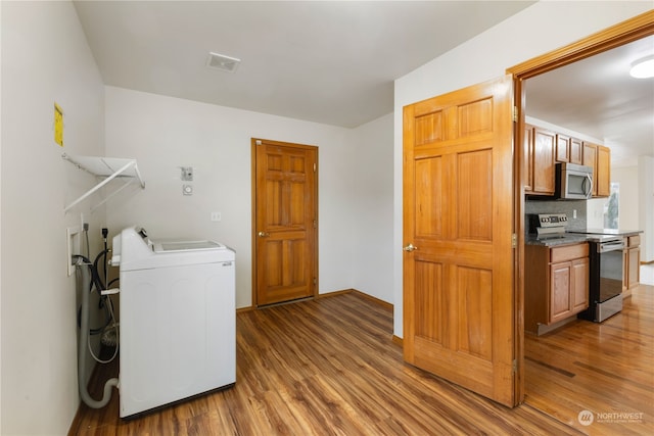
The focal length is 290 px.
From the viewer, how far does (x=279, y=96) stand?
10.1 ft

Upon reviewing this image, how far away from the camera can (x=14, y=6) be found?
1022mm

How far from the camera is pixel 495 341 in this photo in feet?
6.07

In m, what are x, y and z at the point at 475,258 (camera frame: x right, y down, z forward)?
(1.00, 0.27, 1.94)

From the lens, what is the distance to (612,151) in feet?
18.9

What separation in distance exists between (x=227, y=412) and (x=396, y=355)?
4.62 feet

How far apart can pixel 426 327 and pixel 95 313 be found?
2627mm

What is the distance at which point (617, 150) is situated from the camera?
5656 millimetres

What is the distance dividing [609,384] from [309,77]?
3358 mm

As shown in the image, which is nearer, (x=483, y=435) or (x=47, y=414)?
(x=47, y=414)

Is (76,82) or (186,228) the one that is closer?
(76,82)

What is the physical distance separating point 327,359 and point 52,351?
5.83 ft

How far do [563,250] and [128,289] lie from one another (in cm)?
381

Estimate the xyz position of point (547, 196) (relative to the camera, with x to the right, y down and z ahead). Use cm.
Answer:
(261, -25, 342)

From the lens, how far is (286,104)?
334 cm

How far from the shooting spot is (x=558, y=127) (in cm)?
413

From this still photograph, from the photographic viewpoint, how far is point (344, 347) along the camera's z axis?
265 centimetres

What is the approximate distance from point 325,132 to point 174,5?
2597 mm

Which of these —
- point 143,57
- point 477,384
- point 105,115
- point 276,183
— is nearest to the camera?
point 477,384

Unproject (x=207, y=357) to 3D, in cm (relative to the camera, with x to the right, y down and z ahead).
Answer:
(-80, 94, 194)

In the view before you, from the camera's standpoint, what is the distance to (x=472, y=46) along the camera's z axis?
2057 millimetres

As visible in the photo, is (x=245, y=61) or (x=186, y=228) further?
(x=186, y=228)

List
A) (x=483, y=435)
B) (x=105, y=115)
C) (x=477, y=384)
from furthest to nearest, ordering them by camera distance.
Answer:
(x=105, y=115) > (x=477, y=384) > (x=483, y=435)
